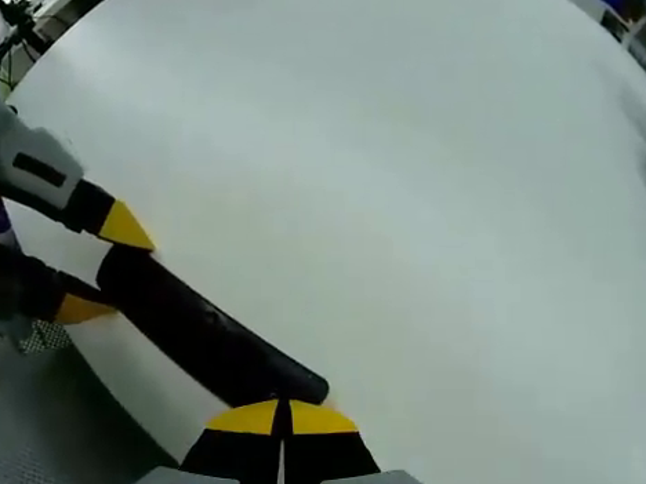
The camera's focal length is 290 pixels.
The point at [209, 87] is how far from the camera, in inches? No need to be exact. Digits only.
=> 8
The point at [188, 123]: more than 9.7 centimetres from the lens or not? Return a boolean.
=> true
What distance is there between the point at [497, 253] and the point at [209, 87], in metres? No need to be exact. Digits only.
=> 0.24
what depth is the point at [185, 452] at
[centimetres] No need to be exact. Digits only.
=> 13
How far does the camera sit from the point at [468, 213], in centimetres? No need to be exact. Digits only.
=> 16
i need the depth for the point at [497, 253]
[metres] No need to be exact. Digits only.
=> 0.16
